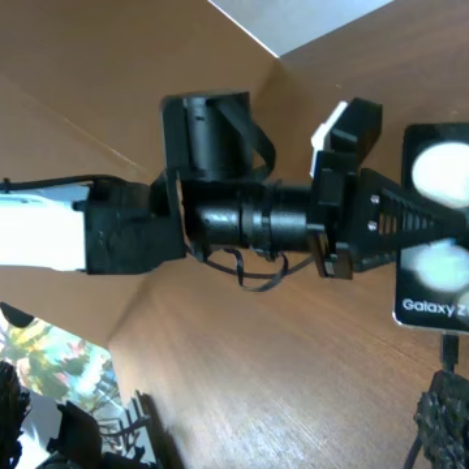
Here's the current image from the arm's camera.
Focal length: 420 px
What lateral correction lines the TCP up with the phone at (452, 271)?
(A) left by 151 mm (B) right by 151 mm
B
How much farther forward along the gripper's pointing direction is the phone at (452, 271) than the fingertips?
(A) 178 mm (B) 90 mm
A
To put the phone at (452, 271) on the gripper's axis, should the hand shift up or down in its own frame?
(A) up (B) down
B
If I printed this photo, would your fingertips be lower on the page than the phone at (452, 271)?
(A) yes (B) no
A
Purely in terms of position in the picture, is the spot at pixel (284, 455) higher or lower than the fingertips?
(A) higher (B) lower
B
